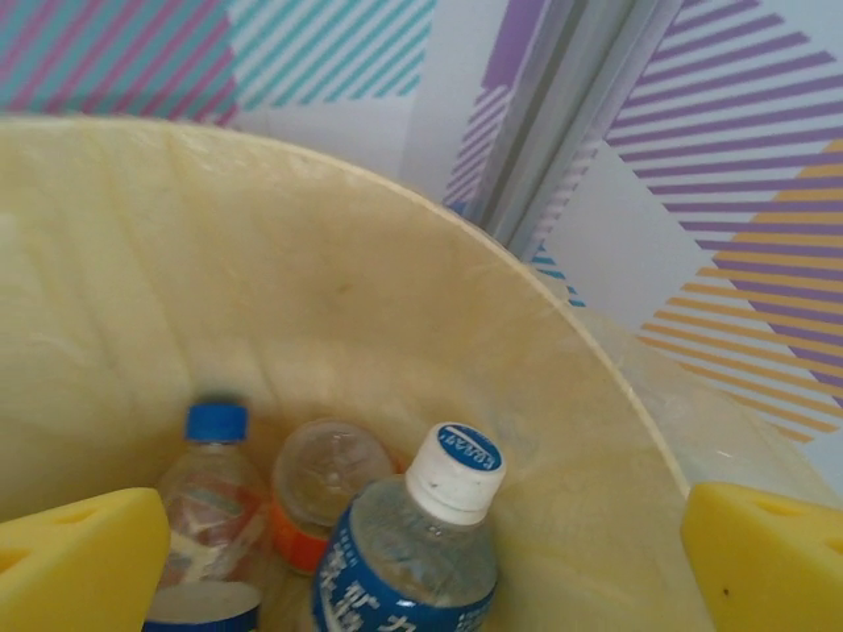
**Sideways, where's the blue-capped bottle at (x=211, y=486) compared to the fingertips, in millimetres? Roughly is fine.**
left 102

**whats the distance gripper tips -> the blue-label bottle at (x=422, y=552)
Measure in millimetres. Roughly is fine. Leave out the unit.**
94

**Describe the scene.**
The camera looks down into a cream-coloured round container holding a few plastic bottles. Two yellow gripper fingers show at the left and right edges. Behind the container are white surfaces with purple, orange, teal and pink stripes.

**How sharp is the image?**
It is somewhat soft and grainy, with little fine detail.

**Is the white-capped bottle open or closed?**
It is closed, with its cap on.

